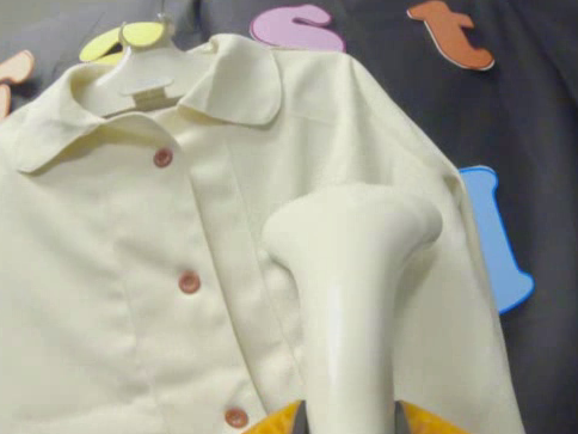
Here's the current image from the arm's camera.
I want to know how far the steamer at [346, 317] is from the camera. The camera is 14 cm from the steamer at [346, 317].
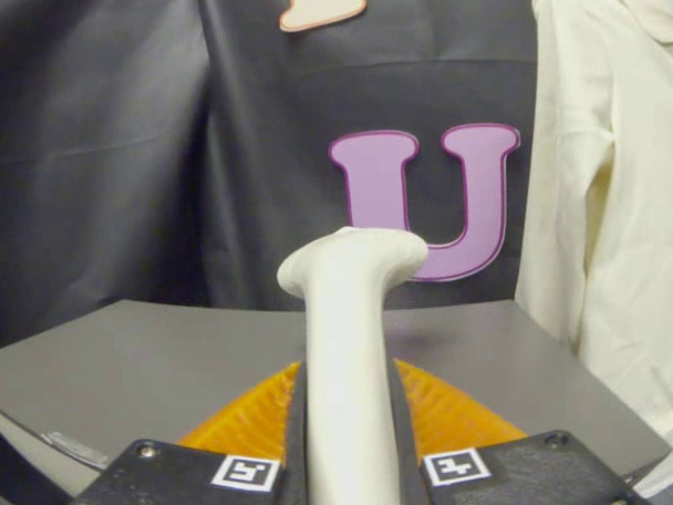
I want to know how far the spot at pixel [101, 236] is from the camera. The camera is 43 cm from the spot at pixel [101, 236].
